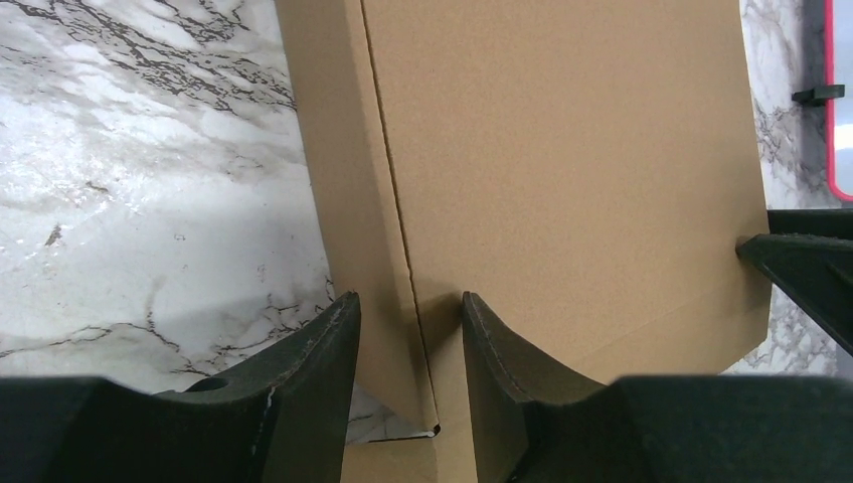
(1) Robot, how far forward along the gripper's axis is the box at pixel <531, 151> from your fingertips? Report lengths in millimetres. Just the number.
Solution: 52
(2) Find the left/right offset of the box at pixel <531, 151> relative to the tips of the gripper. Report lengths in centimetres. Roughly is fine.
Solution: right: 5
